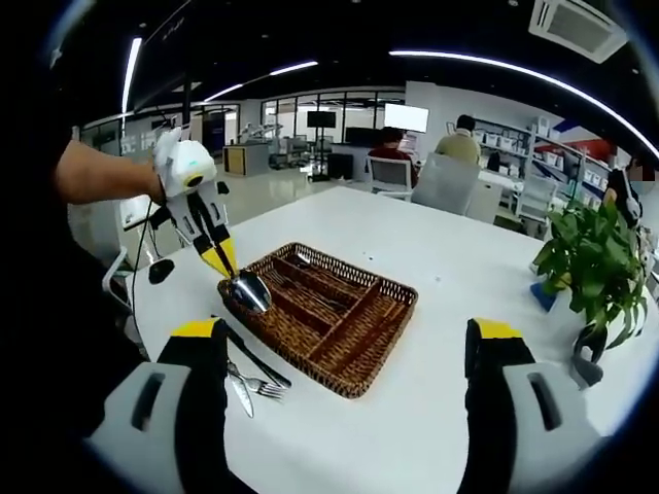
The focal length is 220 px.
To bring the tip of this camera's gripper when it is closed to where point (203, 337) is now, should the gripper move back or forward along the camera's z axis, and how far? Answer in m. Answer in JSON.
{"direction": "back", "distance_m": 0.051}

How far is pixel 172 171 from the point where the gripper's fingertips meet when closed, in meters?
0.24

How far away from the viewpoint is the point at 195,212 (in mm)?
237

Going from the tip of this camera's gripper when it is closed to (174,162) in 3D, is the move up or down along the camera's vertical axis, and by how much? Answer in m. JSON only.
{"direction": "up", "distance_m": 0.132}

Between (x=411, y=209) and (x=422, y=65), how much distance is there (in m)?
4.58

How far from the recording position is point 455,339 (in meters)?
0.37

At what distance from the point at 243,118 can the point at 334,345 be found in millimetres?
6768

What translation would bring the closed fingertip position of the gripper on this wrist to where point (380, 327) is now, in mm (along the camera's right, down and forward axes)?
(66, 133, 264)

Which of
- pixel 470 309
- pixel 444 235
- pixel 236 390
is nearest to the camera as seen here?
pixel 236 390

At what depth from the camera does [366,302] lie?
43.4cm

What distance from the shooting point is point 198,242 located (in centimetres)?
23.7

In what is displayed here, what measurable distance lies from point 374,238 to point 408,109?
9.086 feet

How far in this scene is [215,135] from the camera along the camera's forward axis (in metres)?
5.14

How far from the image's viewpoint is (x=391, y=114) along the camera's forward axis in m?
2.77

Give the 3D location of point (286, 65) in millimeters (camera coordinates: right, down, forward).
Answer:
(-1264, -3887, 3917)

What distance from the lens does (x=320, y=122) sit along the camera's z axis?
3.98 m

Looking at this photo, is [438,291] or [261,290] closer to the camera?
[261,290]

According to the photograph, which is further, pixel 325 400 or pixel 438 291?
pixel 438 291

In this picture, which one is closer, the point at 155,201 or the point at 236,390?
the point at 155,201

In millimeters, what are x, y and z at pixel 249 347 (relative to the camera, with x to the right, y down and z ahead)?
(-166, 212, 332)

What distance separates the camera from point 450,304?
1.572 ft

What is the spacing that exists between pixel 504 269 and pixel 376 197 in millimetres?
780

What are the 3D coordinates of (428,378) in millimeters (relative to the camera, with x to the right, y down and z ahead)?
(152, 255, 292)

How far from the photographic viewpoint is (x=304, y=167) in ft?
17.36

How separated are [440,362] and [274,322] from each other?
1.080ft

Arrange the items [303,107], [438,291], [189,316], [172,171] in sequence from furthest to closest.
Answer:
[303,107] → [438,291] → [189,316] → [172,171]

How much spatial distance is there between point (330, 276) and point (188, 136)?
0.64 metres
